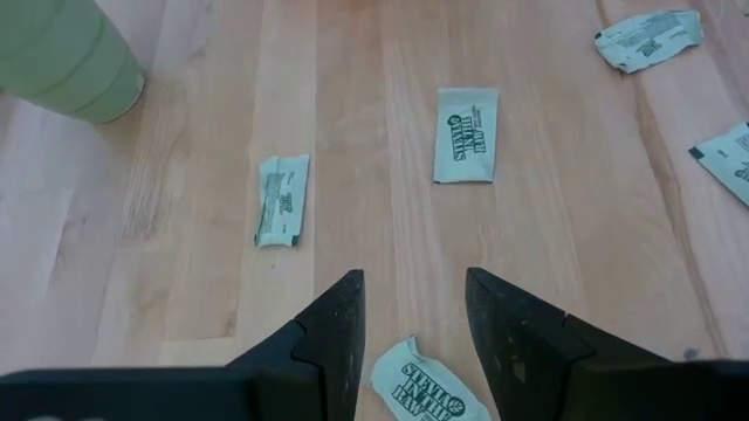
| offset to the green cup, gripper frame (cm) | left by 20.6, up by 6.0, forward by 15.9 |
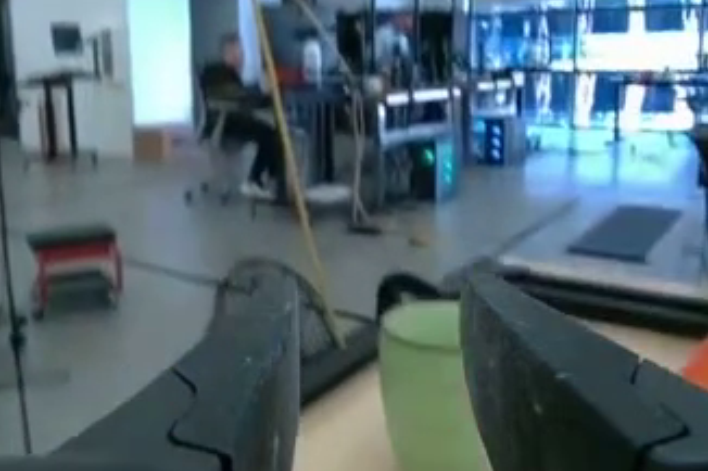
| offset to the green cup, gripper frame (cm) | right by 6.7, down by 24.5, forward by 24.8 |
